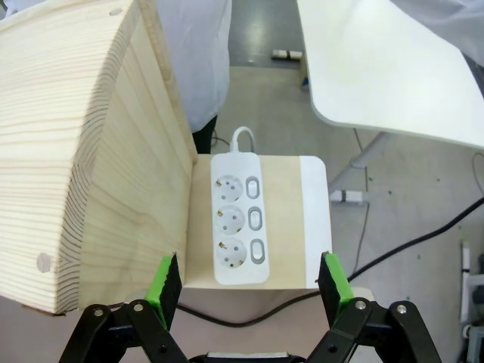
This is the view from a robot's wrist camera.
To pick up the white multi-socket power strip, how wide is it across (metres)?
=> Something like 0.067 m.
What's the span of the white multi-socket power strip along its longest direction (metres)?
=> That's around 0.176 m.
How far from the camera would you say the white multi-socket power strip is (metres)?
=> That's 0.334 m.
